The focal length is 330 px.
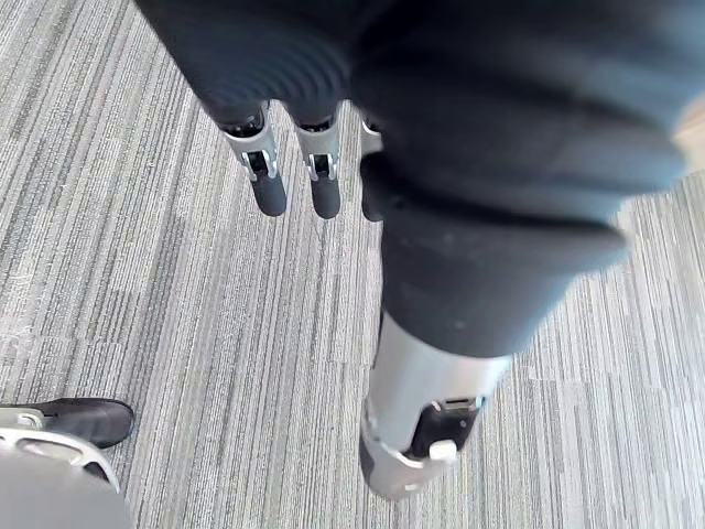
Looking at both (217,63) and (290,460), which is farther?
(290,460)

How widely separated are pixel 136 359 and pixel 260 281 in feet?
0.717

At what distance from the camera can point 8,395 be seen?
42.5 cm

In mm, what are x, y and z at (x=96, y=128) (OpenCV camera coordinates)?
(-427, -233, 536)

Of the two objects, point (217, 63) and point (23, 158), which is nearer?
point (217, 63)

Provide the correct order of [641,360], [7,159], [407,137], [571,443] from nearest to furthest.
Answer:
[407,137] → [7,159] → [571,443] → [641,360]

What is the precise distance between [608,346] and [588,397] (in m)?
0.257

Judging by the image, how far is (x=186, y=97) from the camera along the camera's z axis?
24.18 inches

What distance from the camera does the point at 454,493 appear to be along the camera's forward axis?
73.4 cm

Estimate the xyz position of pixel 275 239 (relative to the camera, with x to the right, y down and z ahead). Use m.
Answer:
(-0.166, -0.066, 0.639)

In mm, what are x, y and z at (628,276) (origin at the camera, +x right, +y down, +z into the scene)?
(1149, 8, 1458)

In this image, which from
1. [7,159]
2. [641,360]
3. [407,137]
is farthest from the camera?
[641,360]

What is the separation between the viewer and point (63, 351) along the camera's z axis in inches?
18.17

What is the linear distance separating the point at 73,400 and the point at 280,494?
337mm

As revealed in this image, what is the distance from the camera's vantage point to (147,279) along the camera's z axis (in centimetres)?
52.6

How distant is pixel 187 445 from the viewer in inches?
20.05

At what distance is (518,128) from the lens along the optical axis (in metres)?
0.041

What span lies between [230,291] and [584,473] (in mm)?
1147

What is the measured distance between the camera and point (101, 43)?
22.23 inches

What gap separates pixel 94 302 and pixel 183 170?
25.5 centimetres

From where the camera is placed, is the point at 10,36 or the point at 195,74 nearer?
the point at 195,74

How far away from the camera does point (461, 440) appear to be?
2.96 inches

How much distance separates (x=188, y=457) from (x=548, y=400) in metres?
0.939
